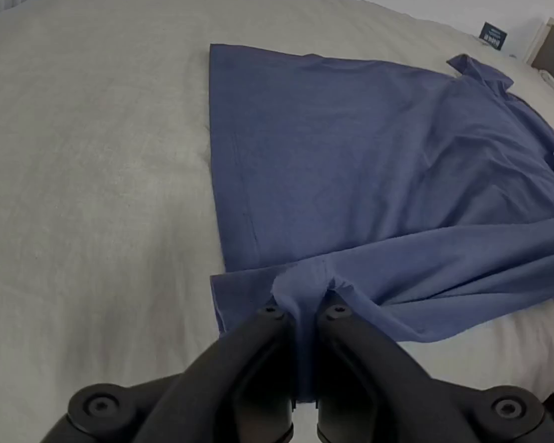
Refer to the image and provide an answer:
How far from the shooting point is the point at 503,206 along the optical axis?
0.695 ft

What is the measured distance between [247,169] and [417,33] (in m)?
0.72

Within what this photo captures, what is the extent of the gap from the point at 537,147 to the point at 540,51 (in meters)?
1.27

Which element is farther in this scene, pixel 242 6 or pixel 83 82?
pixel 242 6

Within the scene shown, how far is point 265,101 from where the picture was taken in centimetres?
24.2

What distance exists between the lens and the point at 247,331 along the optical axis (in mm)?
85

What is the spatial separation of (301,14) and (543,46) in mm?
1420

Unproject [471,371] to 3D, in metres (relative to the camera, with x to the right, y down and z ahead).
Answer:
(0.122, 0.106, 0.143)

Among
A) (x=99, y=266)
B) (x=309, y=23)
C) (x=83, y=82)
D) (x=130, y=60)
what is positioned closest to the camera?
(x=99, y=266)

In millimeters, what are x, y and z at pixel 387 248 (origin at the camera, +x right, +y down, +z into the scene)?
(64, 17, 158)

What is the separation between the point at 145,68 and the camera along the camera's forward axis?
0.806ft

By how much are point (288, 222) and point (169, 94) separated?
6.40 inches

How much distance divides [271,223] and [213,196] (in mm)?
41

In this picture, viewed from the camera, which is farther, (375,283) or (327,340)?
(375,283)

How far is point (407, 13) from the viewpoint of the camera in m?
0.87

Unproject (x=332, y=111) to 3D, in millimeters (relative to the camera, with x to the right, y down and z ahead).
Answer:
(53, -104, 251)

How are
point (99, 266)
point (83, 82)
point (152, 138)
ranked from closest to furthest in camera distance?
point (99, 266)
point (152, 138)
point (83, 82)

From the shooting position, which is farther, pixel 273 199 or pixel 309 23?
pixel 309 23

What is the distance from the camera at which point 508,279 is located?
167mm

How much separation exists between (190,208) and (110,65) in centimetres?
21.2

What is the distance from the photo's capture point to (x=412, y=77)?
331 mm

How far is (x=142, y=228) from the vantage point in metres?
0.16

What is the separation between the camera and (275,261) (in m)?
0.16
